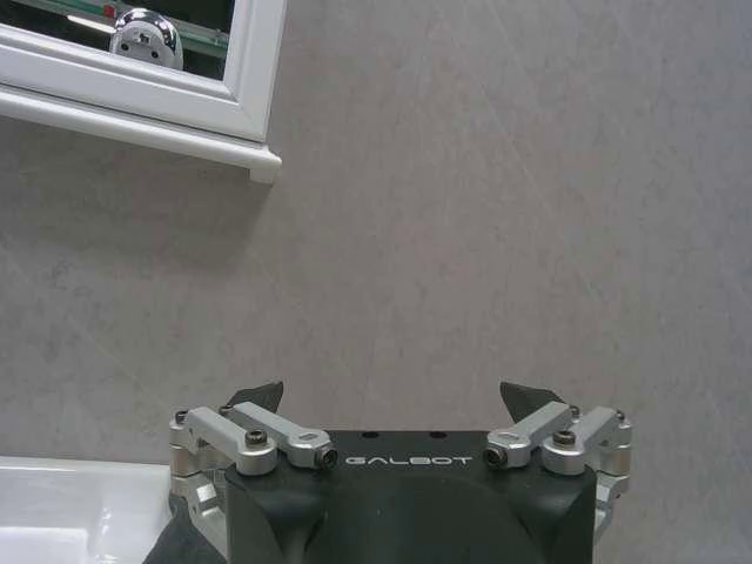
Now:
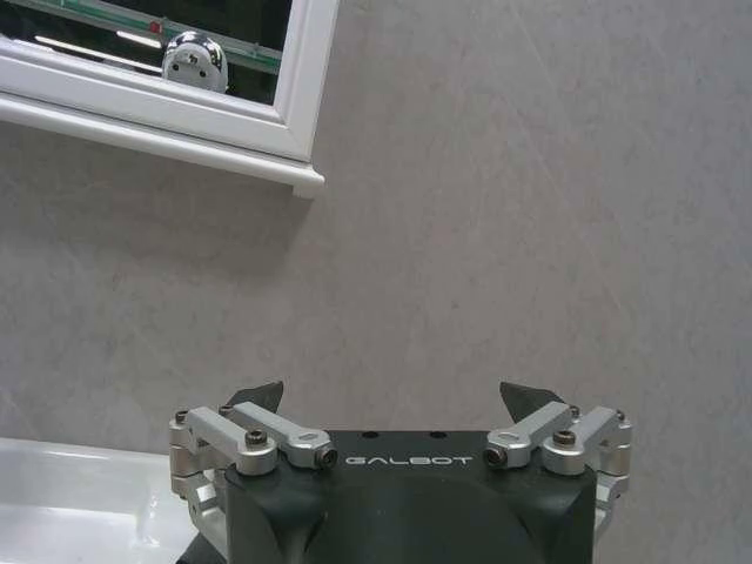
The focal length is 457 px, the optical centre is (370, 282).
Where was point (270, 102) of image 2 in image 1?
[220, 78]
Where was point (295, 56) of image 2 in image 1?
[245, 29]
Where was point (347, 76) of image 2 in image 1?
[305, 53]
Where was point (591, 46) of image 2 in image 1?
[558, 23]
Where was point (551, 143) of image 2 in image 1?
[520, 124]
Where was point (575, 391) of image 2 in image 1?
[548, 378]
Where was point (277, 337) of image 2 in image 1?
[238, 332]
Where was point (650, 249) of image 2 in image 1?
[620, 232]
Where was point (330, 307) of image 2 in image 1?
[294, 298]
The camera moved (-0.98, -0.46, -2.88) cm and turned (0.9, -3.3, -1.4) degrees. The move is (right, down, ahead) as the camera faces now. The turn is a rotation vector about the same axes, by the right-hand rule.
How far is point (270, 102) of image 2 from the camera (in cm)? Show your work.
Match in image 1: (220, 78)
Lens distortion: small
Without the rotation = (220, 78) rotated by (-0.9, 3.3, 1.4) degrees = (254, 87)
Disparity in x = 254 - 270 = -16 px
Pixels from centre = 254 - 370 = -116 px
Depth = (focal length × move right - pixels from centre × move ahead) / disparity = (457 × (-0.98) - (-116) × (-2.88)) / (-16) = (-447.86 - 334.08) / (-16) = -781.94 / (-16) = 48.9 cm
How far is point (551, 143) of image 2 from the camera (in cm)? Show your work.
Match in image 1: (520, 124)
Lens distortion: small
Without the rotation = (520, 124) rotated by (-0.9, 3.3, 1.4) degrees = (553, 133)
Disparity in y = 133 - 143 = -10 px
Pixels from centre = 133 - 282 = -149 px
Depth = (focal length × move down - pixels from centre × move ahead) / disparity = (457 × (-0.46) - (-149) × (-2.88)) / (-10) = (-210.22 - 429.12) / (-10) = -639.34 / (-10) = 63.9 cm
